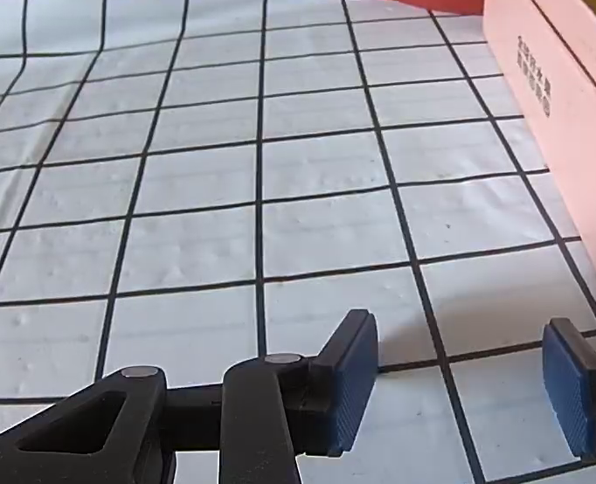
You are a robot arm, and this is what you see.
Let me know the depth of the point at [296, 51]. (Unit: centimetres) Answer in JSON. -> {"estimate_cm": 32.6}
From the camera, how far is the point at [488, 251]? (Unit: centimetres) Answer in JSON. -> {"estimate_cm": 20.1}
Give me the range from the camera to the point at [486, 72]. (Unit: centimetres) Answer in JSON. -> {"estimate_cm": 29.1}
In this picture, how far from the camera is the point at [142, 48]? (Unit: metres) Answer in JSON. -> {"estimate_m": 0.348}
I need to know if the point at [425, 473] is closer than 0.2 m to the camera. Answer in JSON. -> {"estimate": true}
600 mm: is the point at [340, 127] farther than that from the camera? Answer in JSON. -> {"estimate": false}
